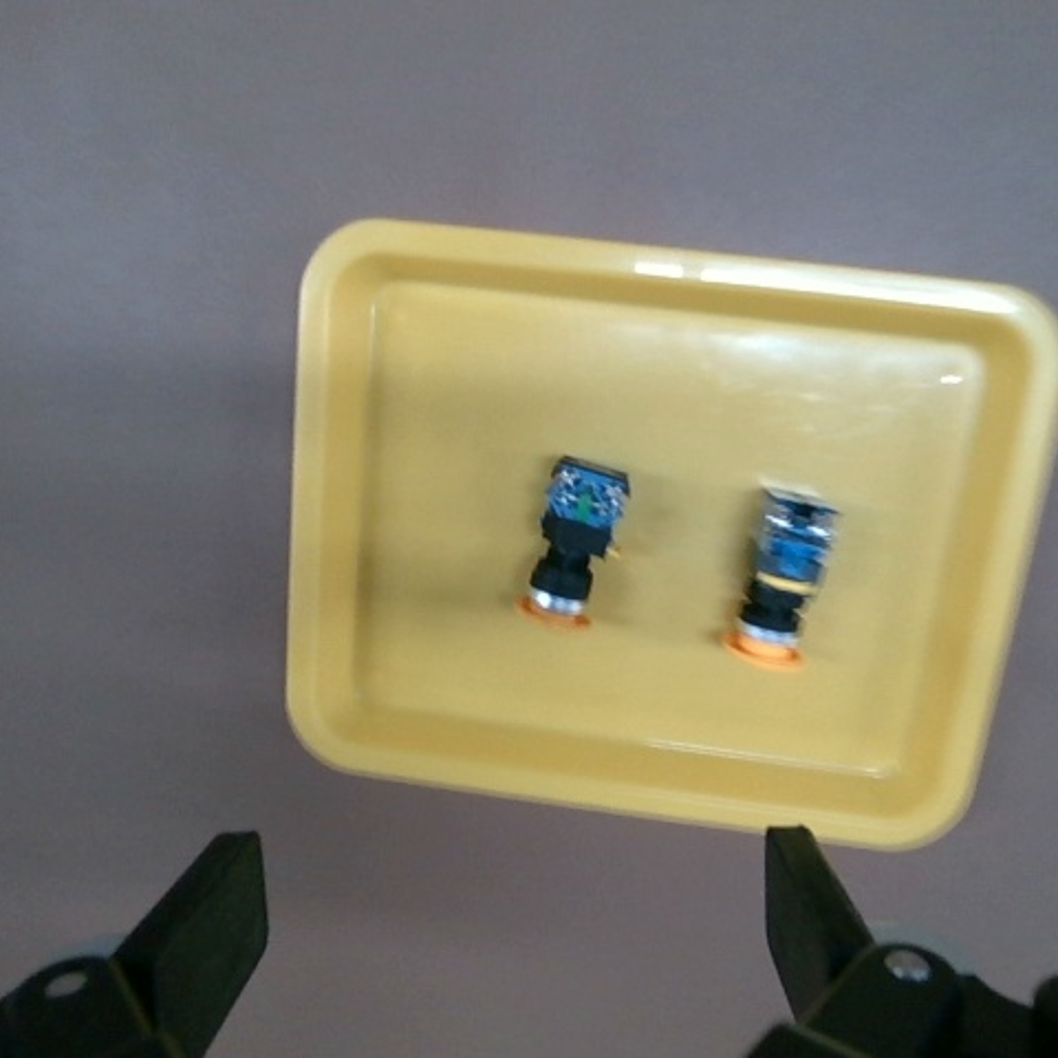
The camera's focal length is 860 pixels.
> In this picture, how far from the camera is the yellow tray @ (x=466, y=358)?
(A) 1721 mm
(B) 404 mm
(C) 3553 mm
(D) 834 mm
(B) 404 mm
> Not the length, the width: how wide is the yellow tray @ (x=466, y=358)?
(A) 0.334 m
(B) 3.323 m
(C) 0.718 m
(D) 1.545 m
(A) 0.334 m
